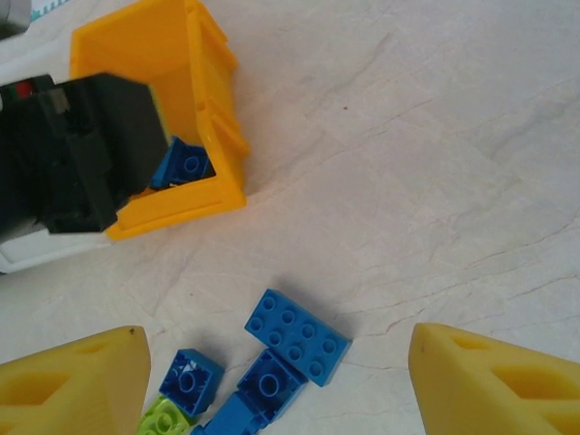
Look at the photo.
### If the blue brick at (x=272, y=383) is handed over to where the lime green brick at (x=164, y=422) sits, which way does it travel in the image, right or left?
left

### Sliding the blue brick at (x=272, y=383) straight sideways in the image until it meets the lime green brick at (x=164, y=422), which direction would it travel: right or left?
left

